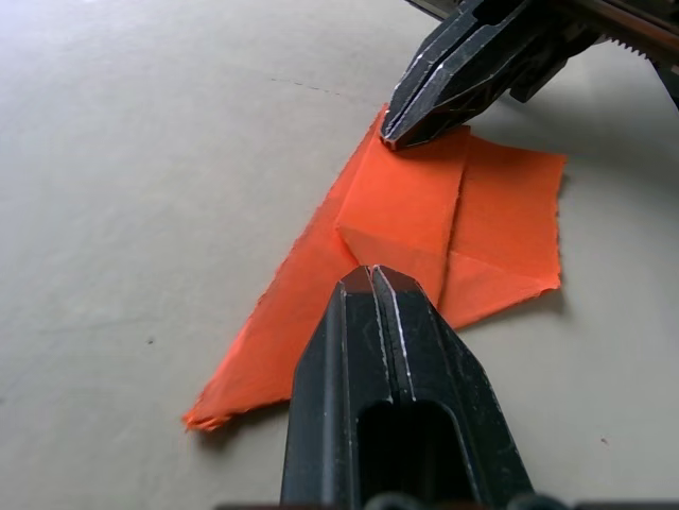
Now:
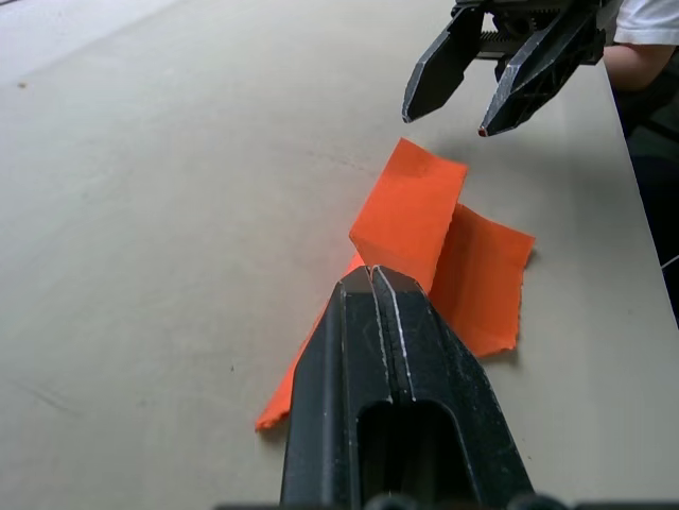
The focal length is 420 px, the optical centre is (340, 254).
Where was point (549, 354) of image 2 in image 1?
[604, 296]
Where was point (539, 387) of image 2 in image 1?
[599, 339]
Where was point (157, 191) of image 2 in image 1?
[66, 126]
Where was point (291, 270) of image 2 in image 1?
[244, 208]
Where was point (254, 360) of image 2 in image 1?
[187, 328]
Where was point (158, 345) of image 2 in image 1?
[44, 316]
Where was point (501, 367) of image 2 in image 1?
[542, 313]
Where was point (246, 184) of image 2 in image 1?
[187, 114]
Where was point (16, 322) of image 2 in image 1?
out of view
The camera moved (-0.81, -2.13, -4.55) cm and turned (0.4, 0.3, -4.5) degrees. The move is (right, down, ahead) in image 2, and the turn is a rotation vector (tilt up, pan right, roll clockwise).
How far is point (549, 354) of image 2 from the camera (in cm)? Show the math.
In image 1: (604, 296)
Lens distortion: small
Corrected for the turn = (604, 296) rotated by (-0.4, -0.3, 4.5) degrees = (597, 319)
Shift in x = 597 - 549 = 48 px
Pixels from centre = 597 - 340 = 257 px
Depth = (focal length · move right - pixels from centre · move ahead) / shift = (420 · (-0.81) - 257 · (-4.55)) / 48 = (-340.2 - (-1169.35)) / 48 = 829.15 / 48 = 17.3 cm
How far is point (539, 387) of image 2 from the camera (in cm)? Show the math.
In image 1: (599, 339)
Lens distortion: small
Corrected for the turn = (599, 339) rotated by (-0.4, -0.3, 4.5) degrees = (589, 362)
Shift in x = 589 - 539 = 50 px
Pixels from centre = 589 - 340 = 249 px
Depth = (focal length · move right - pixels from centre · move ahead) / shift = (420 · (-0.81) - 249 · (-4.55)) / 50 = (-340.2 - (-1132.95)) / 50 = 792.75 / 50 = 15.9 cm
